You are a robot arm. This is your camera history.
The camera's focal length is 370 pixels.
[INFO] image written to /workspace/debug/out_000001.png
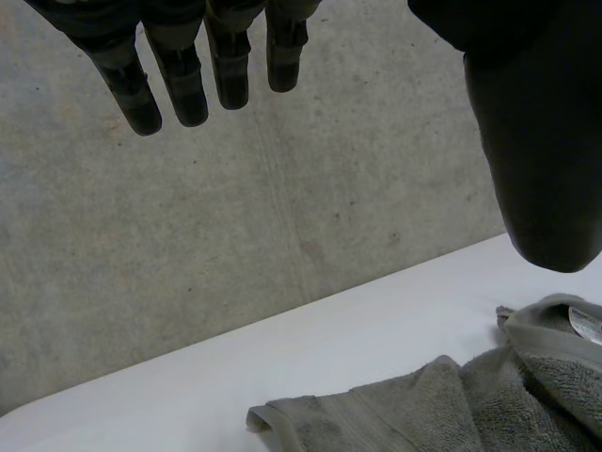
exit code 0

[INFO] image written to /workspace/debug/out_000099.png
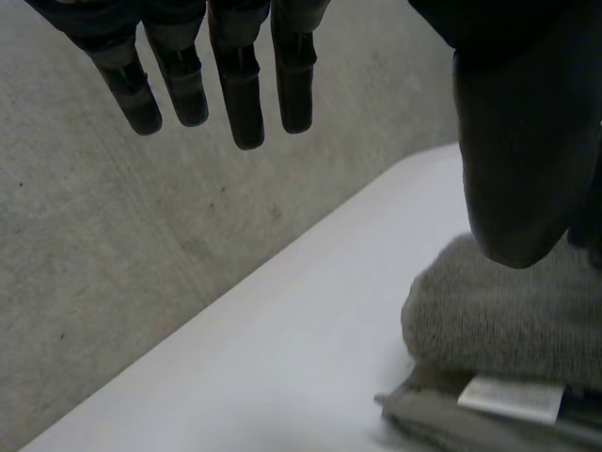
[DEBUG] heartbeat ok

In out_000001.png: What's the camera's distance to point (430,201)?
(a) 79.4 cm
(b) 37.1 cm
a
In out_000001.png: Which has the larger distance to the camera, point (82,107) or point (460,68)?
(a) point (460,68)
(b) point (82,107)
a
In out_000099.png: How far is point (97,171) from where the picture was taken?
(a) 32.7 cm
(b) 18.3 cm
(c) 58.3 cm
c
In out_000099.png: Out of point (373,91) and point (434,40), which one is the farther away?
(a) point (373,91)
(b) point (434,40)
b
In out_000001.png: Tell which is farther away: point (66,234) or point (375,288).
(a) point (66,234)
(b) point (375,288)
b
